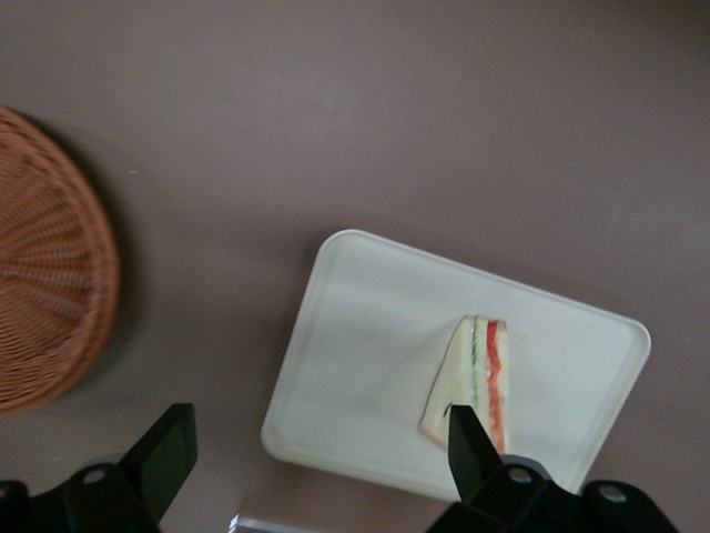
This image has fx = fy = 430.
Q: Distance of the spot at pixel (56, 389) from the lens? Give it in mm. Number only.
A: 389
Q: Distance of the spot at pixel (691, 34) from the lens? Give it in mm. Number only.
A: 401
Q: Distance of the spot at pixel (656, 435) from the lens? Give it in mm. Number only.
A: 504
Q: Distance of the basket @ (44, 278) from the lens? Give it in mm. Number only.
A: 407
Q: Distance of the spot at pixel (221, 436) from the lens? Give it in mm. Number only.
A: 472
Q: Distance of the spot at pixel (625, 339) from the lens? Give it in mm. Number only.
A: 471
